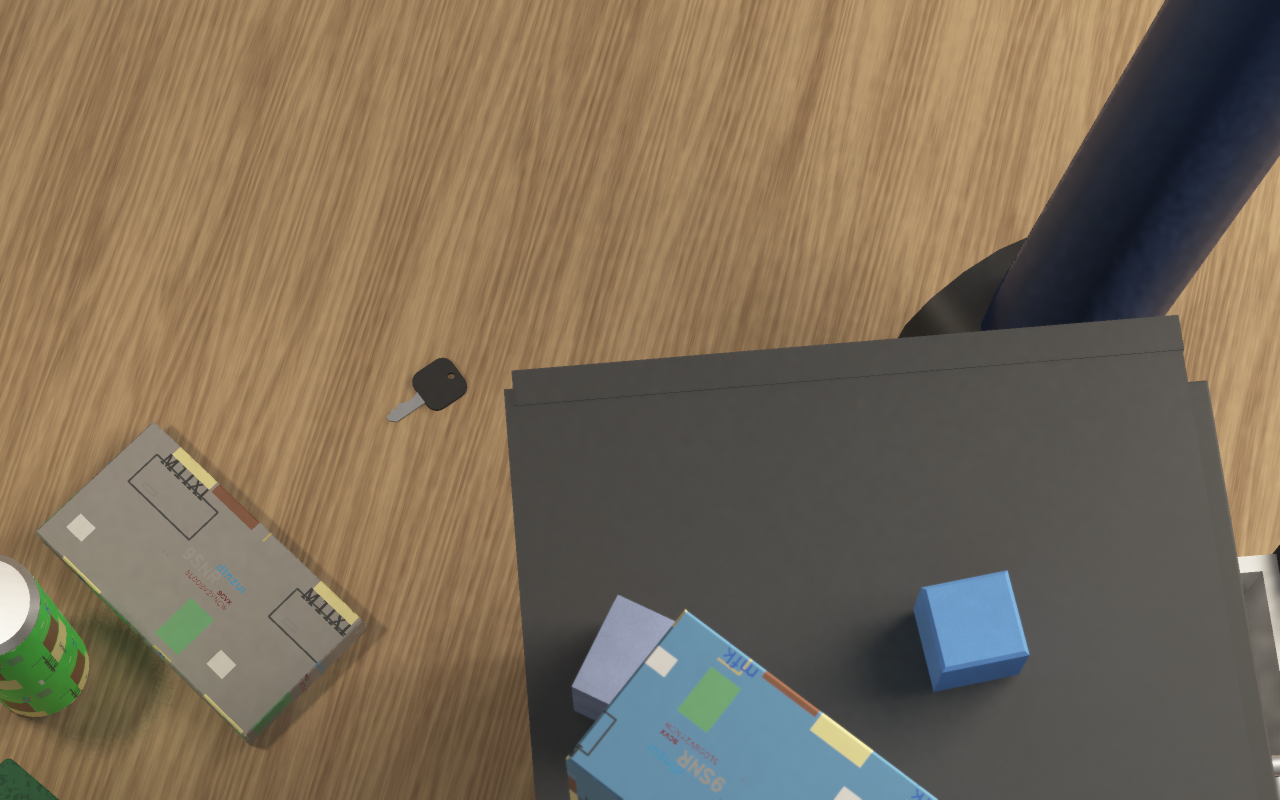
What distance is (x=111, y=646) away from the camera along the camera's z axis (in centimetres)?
144.6

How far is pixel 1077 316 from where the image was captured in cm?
123.8

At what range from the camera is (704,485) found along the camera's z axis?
3.365 ft

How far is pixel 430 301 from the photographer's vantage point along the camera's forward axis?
1.513 meters

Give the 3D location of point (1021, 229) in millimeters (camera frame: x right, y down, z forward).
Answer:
(216, -96, 1528)

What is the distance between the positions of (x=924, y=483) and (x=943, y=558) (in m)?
0.030

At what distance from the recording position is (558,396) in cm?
103.7

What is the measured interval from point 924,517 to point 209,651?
0.530 meters

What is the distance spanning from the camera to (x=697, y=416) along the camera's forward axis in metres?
1.035

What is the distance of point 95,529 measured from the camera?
1446mm

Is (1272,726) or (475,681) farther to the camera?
(475,681)

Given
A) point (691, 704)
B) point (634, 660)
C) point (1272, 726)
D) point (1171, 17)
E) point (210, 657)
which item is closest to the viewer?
point (691, 704)

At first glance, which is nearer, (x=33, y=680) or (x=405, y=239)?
(x=33, y=680)

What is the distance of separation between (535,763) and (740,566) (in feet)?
0.350

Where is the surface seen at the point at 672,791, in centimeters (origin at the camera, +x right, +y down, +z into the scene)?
(0.9, 10.3, 71.2)

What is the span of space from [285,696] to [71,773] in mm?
121

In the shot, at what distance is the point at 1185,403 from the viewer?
40.82 inches
